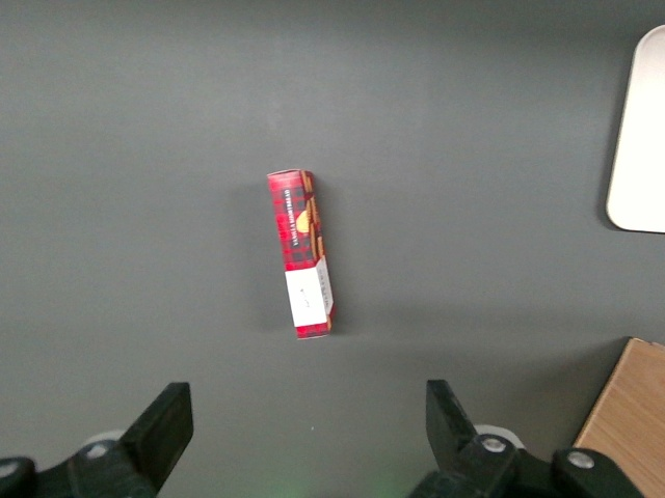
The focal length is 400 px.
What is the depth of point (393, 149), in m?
0.57
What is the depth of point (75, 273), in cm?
62.9
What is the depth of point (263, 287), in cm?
61.5
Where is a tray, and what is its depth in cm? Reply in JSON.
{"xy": [639, 135], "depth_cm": 54.7}
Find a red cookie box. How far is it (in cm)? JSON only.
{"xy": [302, 254], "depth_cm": 50.3}
